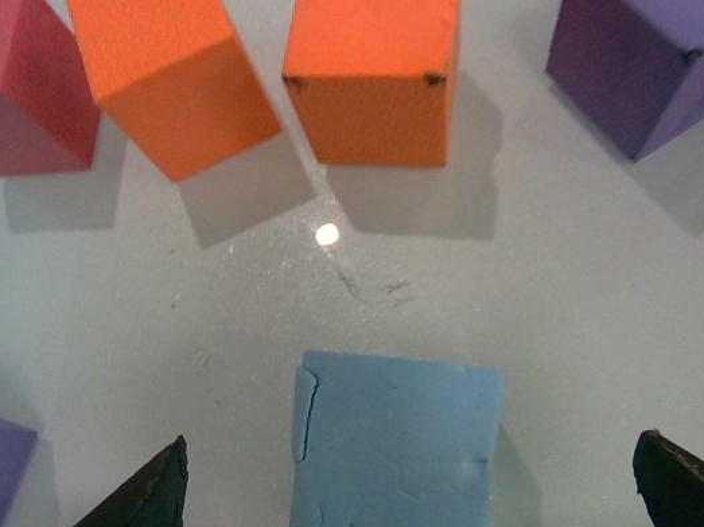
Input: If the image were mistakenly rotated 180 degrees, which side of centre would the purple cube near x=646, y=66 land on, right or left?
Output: left
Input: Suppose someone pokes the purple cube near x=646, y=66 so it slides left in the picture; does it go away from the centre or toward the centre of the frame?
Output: toward the centre
